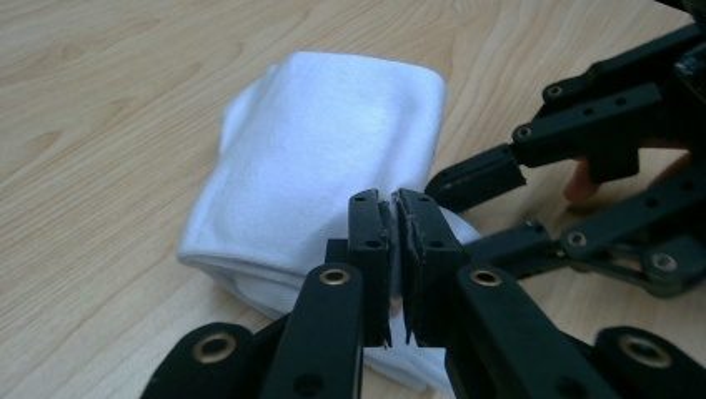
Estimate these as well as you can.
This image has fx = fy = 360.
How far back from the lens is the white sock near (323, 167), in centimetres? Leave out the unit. 9.8
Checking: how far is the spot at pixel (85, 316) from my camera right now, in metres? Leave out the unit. 0.129
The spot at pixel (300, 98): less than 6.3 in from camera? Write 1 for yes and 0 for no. 1
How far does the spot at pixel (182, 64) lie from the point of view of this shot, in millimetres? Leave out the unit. 216
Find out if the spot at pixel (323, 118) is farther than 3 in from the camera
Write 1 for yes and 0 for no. 1
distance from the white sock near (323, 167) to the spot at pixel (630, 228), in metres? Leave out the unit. 0.093
